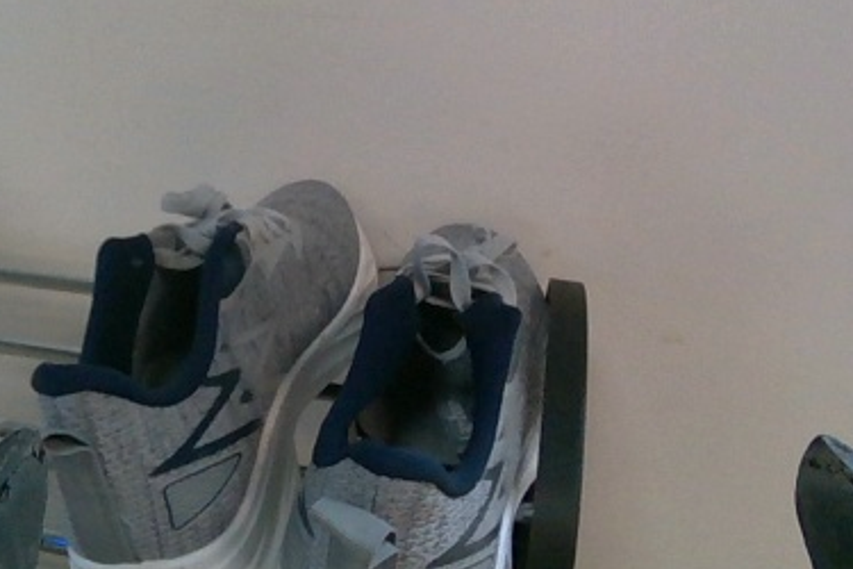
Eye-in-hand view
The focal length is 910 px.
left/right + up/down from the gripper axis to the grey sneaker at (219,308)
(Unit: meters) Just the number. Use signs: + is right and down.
(-0.053, 0.102)
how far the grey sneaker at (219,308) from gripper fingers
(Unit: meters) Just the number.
0.218
